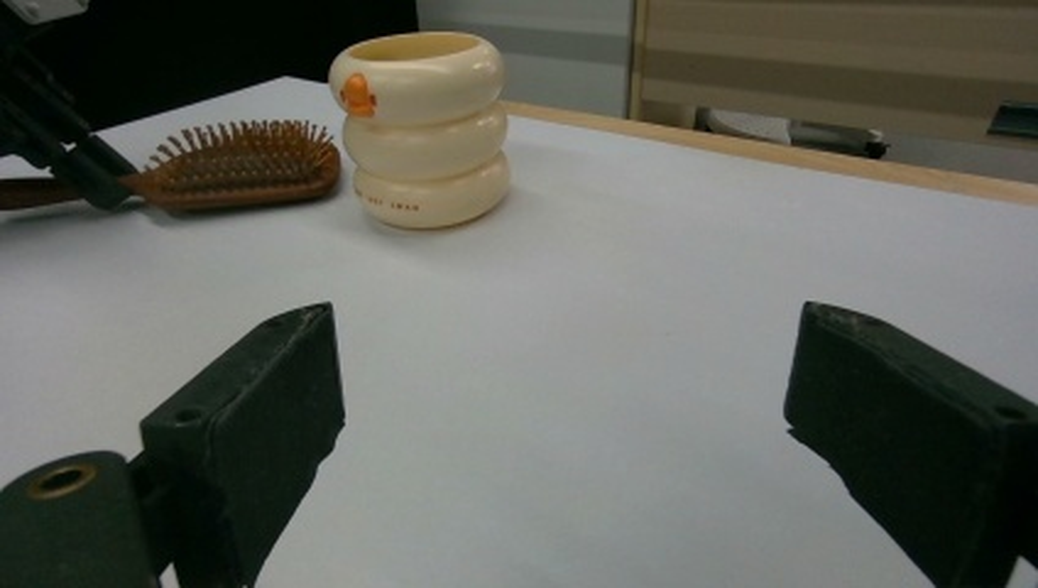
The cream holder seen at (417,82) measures 9.5 cm across.
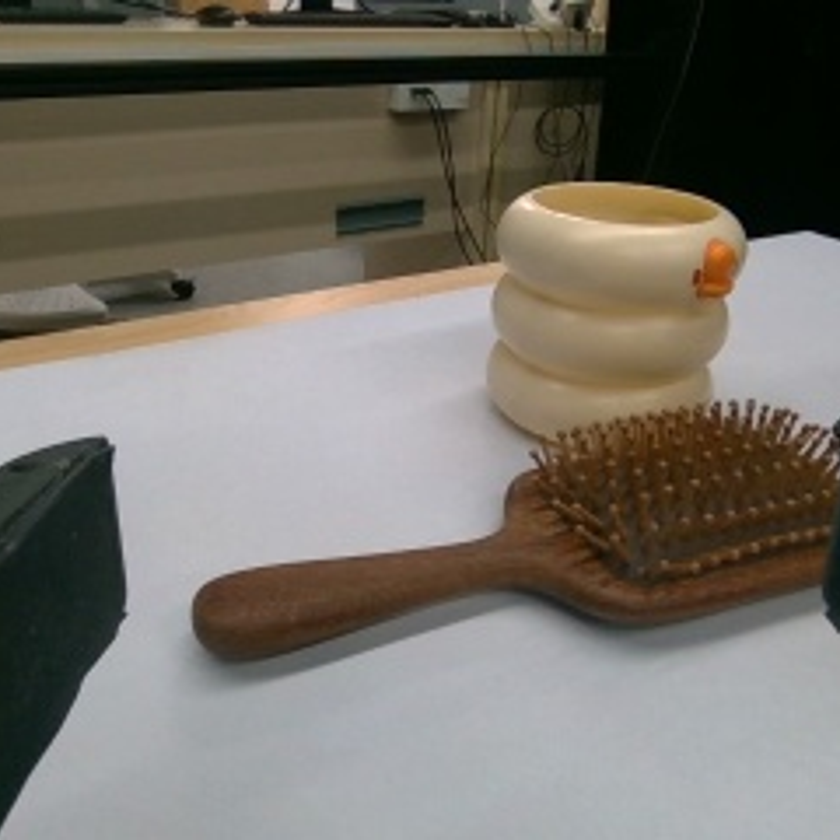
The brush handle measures 2.1 cm across.
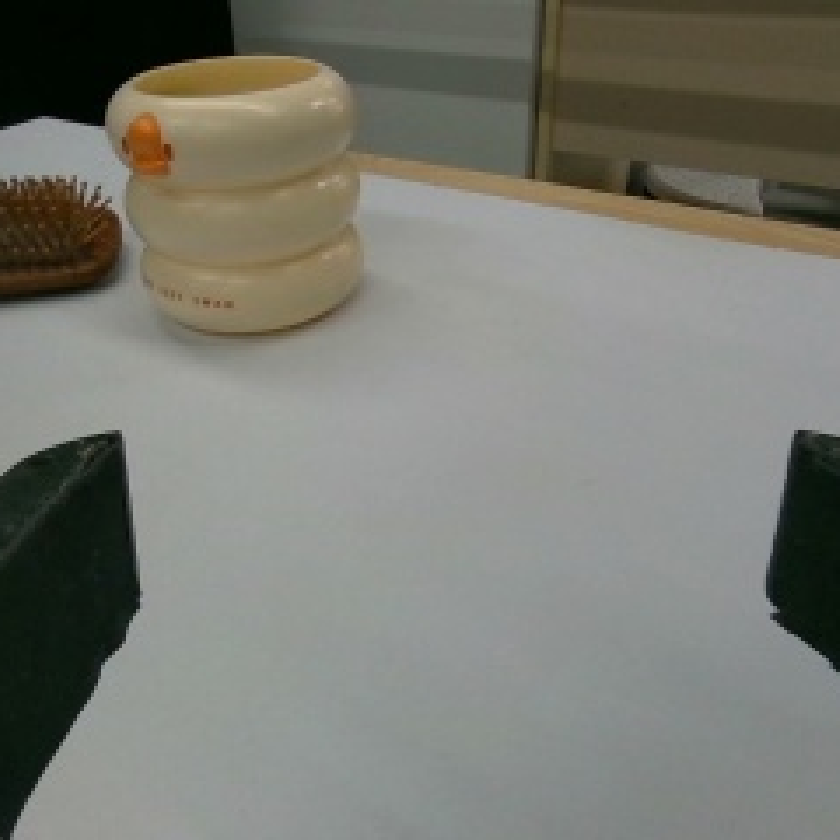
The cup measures 9.6 cm across.
